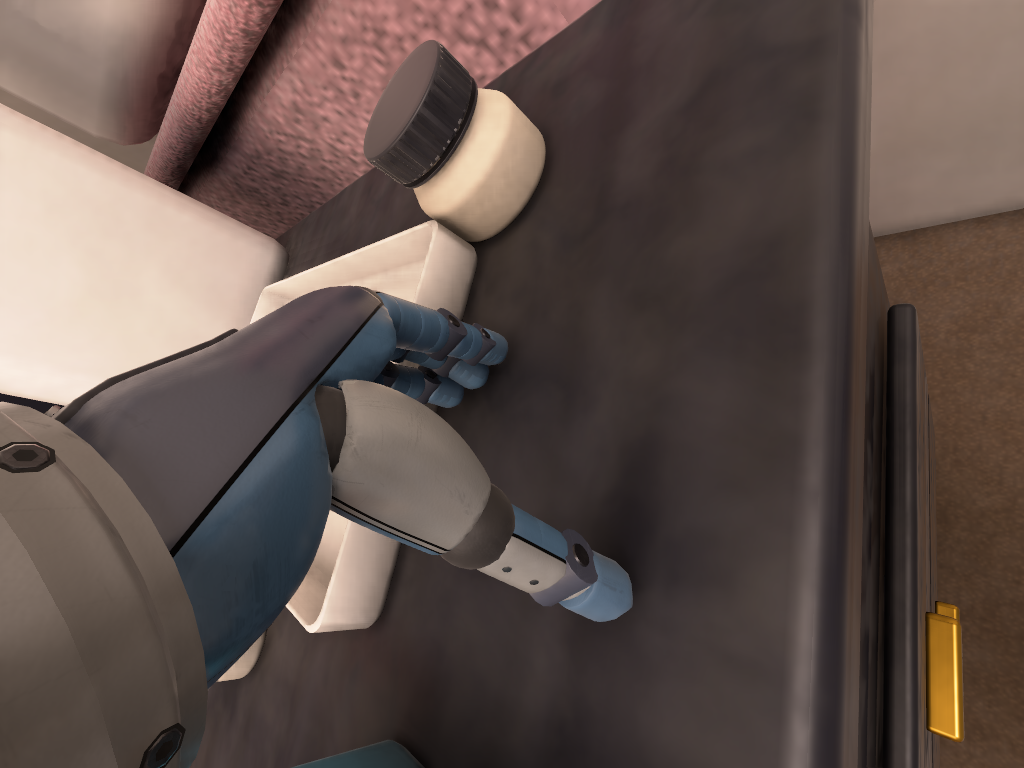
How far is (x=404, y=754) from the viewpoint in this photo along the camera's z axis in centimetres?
15.8

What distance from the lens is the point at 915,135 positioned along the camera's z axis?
624 mm

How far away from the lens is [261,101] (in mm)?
458

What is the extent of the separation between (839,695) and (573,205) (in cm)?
18.0

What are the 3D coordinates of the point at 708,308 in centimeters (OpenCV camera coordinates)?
(6.0, -2.3, 13.6)

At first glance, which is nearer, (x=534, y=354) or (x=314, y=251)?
(x=534, y=354)

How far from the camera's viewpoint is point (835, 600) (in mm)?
99

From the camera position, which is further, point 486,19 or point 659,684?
point 486,19

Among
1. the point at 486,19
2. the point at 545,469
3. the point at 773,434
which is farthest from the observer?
the point at 486,19

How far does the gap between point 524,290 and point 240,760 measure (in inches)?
11.72

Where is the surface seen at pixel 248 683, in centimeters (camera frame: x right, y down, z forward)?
(-15.7, 17.9, 26.5)

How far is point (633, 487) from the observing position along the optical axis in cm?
13.5

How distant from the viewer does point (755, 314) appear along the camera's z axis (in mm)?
125

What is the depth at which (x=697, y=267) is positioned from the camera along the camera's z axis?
0.467ft

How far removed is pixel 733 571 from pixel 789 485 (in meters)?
0.025

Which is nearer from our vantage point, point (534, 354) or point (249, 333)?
point (249, 333)

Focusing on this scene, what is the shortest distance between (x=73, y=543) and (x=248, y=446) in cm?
2.2

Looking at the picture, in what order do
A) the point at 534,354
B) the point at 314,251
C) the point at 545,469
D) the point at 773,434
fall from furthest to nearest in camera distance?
the point at 314,251
the point at 534,354
the point at 545,469
the point at 773,434

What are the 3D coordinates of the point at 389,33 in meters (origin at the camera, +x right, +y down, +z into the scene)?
(-0.096, -0.275, 0.349)

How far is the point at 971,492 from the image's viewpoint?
654 millimetres

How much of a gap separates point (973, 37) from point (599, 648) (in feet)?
2.529

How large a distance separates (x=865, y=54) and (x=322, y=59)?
1.352ft

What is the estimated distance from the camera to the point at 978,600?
2.029ft
